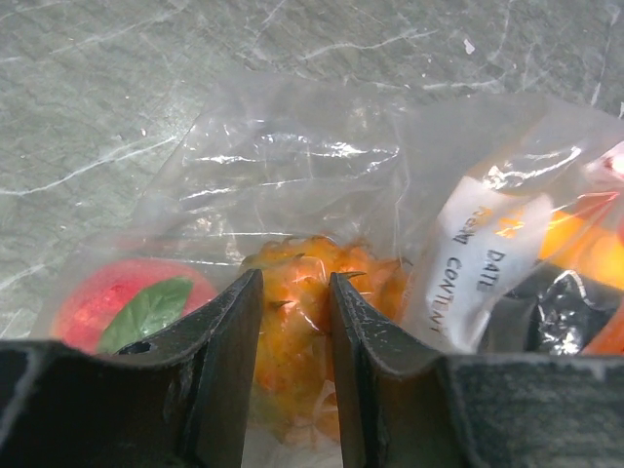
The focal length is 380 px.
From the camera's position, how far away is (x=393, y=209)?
0.902ft

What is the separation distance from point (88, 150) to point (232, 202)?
0.273 feet

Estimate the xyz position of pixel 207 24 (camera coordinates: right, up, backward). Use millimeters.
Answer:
(-67, 136, -243)

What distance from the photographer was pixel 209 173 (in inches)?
9.08

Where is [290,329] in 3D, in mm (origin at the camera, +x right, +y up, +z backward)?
(-8, -36, -149)

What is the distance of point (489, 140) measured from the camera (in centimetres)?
32.0

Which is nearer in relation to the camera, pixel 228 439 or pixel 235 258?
pixel 228 439

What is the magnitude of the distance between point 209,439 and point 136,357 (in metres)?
0.026

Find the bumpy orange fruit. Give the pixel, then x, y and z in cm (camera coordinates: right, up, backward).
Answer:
[298, 292], at (-0.5, -2.3, -15.4)

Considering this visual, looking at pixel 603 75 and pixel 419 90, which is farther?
pixel 603 75

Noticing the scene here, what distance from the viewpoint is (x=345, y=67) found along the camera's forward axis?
27.6 centimetres

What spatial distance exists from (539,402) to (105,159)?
0.231 m

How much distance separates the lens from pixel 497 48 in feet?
1.111

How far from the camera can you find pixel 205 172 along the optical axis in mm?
230

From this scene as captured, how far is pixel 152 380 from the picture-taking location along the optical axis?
53 mm

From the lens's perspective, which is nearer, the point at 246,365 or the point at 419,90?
the point at 246,365

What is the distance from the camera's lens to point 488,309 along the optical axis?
0.411ft

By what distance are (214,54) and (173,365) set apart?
0.750 ft

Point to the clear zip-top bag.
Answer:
(292,166)
